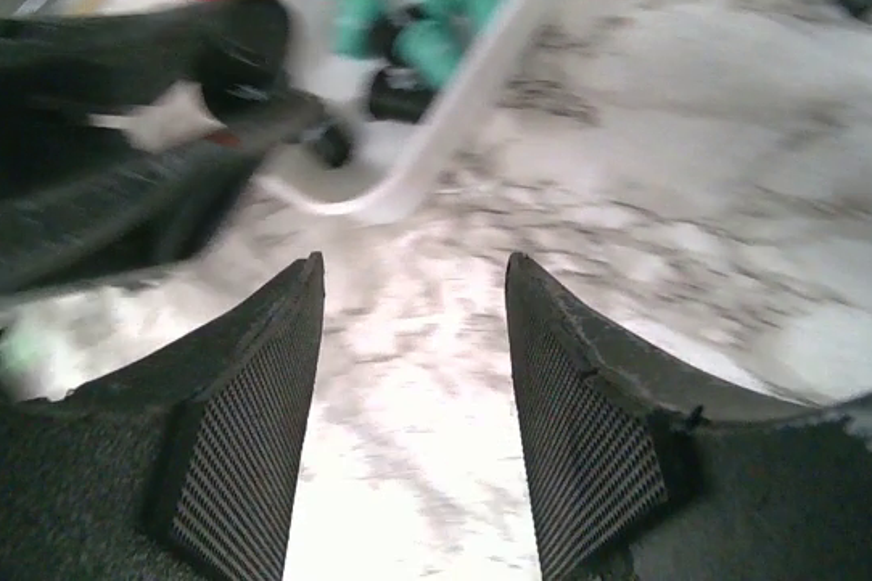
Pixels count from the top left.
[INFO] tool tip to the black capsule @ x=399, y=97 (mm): 258
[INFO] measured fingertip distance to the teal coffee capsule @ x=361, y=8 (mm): 316
